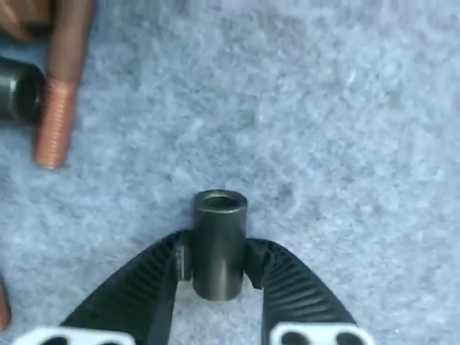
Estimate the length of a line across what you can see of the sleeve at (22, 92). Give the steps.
Actual span ≈ 1.9 cm
Edges: (22, 123), (23, 61)
Apparent span = √((23 − 22)² + (123 − 61)²) = 62 px
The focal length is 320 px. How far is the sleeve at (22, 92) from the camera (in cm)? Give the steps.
Depth = focal length × actual span ÷ apparent span = 320 × 1.9 ÷ 62 = 9.8 cm
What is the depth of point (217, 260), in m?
0.108
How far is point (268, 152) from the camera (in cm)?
12.0
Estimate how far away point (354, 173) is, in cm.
12.3
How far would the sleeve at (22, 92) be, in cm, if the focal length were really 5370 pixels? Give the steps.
Depth = focal length × actual span ÷ apparent span = 5370 × 1.9 ÷ 62 = 164.6 cm
